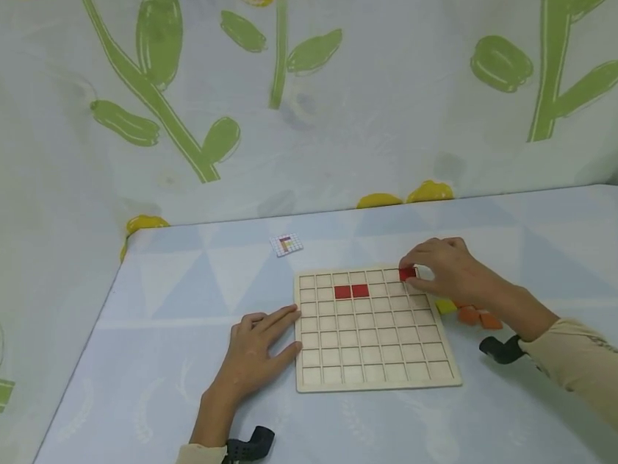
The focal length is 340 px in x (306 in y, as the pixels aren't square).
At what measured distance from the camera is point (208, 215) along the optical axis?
2.416ft

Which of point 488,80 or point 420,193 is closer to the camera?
point 488,80

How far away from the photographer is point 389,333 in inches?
20.74

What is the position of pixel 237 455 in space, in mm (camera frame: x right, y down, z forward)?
(-87, 301, 403)

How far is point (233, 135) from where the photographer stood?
606mm

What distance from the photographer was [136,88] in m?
0.53

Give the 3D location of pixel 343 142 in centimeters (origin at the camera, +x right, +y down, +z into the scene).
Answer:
(6.0, -17.6, 62.5)

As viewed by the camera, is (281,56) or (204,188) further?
(204,188)

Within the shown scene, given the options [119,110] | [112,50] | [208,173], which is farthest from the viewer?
[208,173]

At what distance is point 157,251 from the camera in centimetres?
70.4

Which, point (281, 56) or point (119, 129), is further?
point (119, 129)

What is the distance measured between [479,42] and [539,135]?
228 mm

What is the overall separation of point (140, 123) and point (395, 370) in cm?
59.4

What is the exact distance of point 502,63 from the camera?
544mm

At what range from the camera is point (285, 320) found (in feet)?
1.77

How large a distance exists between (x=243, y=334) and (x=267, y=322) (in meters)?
0.05

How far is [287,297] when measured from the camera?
0.59 meters

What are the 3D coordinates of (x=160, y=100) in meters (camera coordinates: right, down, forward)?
(-0.244, -0.238, 0.552)

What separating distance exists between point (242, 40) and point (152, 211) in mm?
417

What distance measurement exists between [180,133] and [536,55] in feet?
1.86

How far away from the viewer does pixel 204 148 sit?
0.62 m

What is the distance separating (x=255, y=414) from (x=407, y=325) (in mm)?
263

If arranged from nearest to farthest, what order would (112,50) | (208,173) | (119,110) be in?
(112,50) → (119,110) → (208,173)
